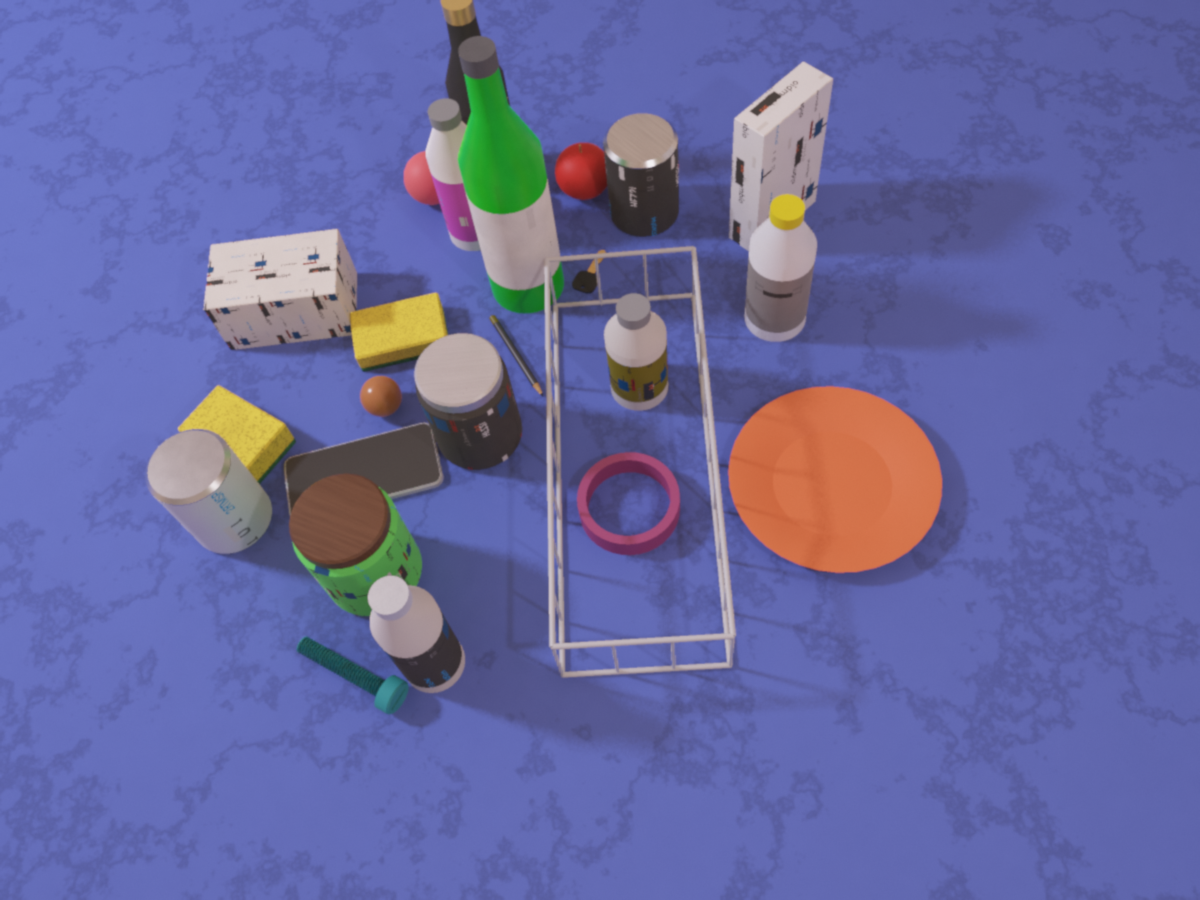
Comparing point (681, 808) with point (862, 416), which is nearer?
point (681, 808)

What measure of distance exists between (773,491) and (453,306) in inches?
15.22

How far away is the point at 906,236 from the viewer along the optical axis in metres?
1.096

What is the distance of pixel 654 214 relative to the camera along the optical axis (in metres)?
1.088

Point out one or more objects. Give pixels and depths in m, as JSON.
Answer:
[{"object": "box", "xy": [281, 289], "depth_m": 1.034}, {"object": "can", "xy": [209, 491], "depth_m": 0.886}]

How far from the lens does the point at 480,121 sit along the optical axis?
0.889 m

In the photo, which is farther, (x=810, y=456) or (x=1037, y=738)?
(x=810, y=456)

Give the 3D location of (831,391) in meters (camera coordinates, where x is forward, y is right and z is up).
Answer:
(0.992, 0.217, 0.055)

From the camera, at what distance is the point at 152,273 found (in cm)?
115.0

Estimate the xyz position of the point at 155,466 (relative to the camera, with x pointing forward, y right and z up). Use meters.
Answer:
(0.899, -0.378, -0.014)

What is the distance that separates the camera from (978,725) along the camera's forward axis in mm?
850

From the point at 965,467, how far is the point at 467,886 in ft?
1.840

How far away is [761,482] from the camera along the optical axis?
96.1 cm

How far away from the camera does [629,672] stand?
0.888m

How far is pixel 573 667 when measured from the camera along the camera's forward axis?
2.949ft

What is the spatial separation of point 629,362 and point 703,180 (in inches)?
12.29

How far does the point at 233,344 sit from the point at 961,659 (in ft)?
2.495

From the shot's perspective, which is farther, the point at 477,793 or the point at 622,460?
the point at 622,460
